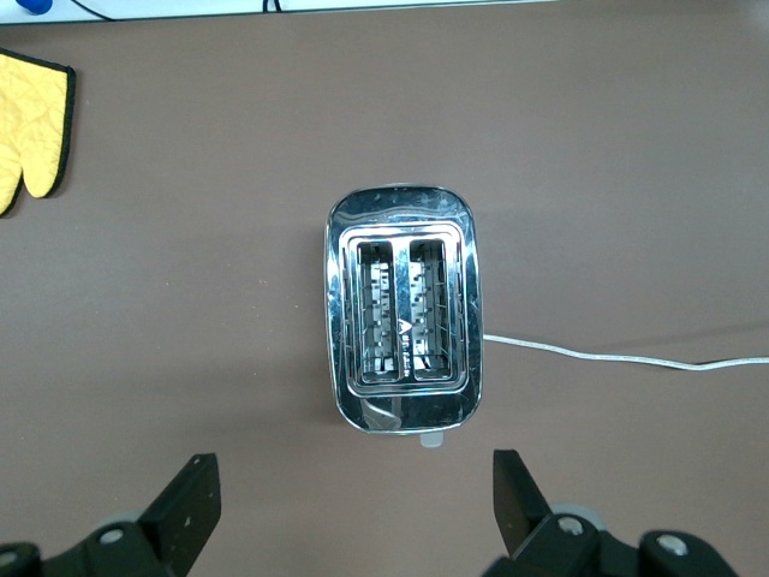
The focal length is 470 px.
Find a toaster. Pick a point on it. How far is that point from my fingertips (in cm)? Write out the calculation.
Where the fingertips would meet: at (356, 459), depth ≈ 16.4 cm
Toaster: at (403, 307), depth ≈ 46.1 cm
Ahead = object depth - fingertip depth = 46.1 - 16.4 = 29.7 cm
Right of the fingertips ≈ 2.6 cm
Down from the fingertips ≈ -4.3 cm
Distance = √(ahead² + right² + down²) = √(29.7² + 2.6² + (-4.3)²) = 30.1 cm
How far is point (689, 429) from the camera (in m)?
0.643
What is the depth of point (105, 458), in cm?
64.1
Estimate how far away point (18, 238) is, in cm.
63.8
